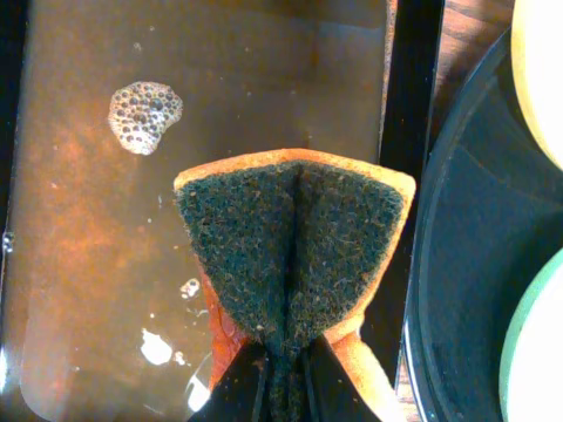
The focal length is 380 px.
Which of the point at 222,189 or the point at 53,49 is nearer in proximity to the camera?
the point at 222,189

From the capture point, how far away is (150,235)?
18.5 cm

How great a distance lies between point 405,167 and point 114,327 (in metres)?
0.158

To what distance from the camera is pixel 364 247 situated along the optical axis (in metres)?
0.081

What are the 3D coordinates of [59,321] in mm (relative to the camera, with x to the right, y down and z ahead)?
(-106, 53, 181)

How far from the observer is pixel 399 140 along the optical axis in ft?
0.590

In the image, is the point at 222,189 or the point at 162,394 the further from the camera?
the point at 162,394

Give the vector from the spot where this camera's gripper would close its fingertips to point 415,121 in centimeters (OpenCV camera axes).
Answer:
(6.0, -7.4, 7.3)

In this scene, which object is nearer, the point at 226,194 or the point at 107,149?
the point at 226,194

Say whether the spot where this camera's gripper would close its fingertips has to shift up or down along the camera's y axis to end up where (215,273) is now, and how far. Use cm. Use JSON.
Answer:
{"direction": "up", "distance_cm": 2.0}

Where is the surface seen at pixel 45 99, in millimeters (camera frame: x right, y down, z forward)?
(-109, -52, 176)

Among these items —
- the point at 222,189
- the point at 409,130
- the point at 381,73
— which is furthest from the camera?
the point at 381,73

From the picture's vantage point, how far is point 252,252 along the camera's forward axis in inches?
3.30

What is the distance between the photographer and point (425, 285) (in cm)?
19.8

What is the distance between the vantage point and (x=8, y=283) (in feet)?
0.582

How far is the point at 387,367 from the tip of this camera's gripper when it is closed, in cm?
9.5

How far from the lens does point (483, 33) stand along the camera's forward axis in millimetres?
202

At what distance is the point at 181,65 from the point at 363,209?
14.0 cm

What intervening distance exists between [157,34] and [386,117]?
0.119 metres

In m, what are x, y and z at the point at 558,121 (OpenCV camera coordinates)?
(0.138, -0.045, 0.187)

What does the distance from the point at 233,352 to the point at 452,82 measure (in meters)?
0.183

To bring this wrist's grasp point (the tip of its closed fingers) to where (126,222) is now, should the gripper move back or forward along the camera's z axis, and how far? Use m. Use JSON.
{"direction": "forward", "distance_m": 0.088}

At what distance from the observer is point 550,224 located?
0.208 meters

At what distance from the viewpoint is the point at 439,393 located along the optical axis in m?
0.200

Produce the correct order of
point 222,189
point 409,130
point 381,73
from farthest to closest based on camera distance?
point 381,73 > point 409,130 > point 222,189

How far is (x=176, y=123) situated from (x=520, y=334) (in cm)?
20.7

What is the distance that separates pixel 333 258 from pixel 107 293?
0.467 feet
